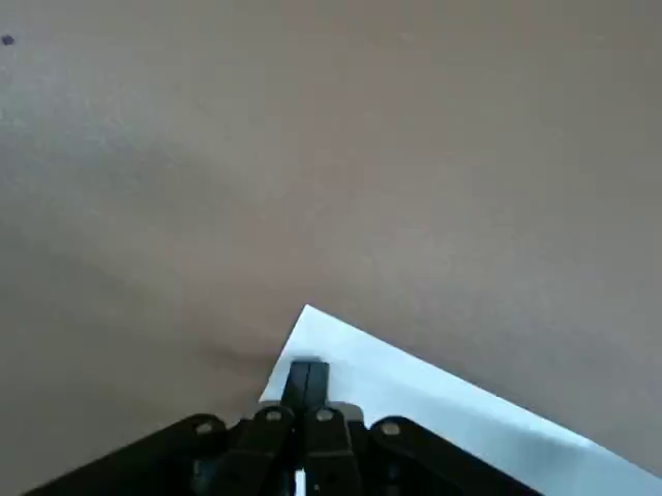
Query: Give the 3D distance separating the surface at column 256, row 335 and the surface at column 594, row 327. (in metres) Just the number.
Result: 0.148
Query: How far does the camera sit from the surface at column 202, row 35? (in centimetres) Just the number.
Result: 14.5
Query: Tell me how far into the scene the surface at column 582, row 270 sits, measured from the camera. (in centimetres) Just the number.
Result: 17.5
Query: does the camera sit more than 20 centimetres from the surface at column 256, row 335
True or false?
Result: false
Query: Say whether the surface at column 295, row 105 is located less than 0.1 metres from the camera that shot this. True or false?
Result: false
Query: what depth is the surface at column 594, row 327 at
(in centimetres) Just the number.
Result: 17.7
